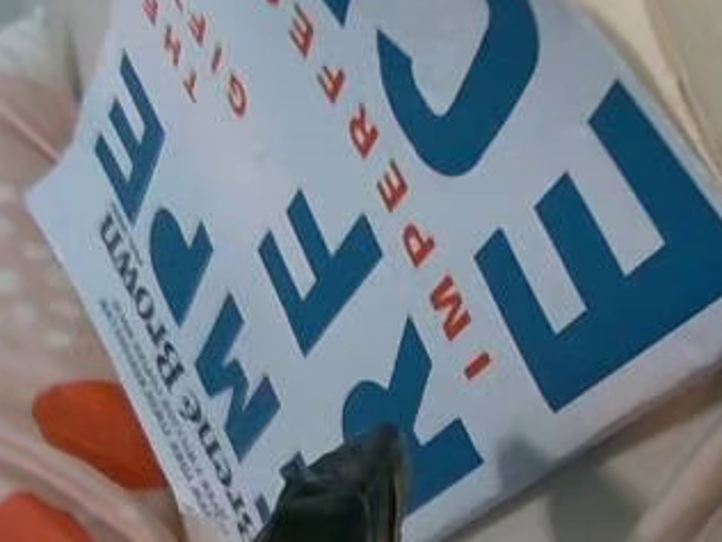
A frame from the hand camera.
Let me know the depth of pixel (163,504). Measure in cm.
43 cm
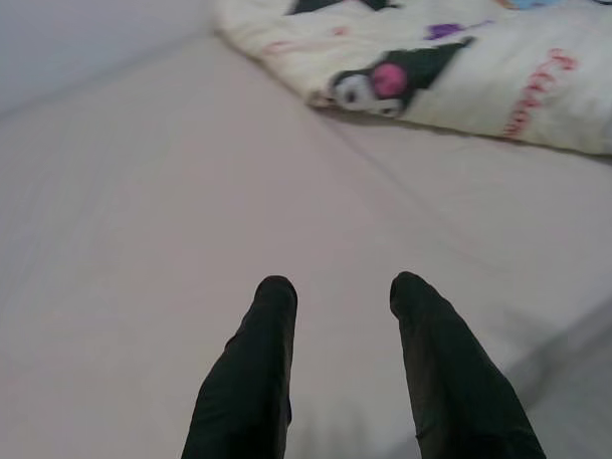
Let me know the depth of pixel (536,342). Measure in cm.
39 cm
